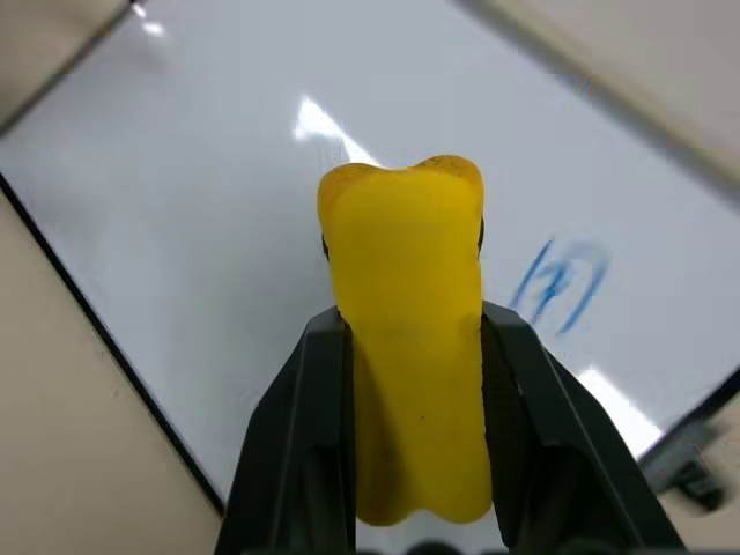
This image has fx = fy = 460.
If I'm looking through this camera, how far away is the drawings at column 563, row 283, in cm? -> Around 17.0 centimeters.
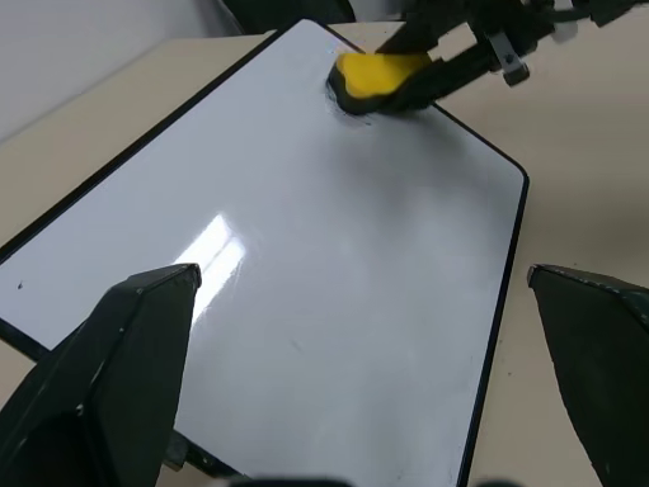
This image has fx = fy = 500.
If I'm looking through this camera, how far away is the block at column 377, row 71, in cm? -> Around 29.5 centimeters.
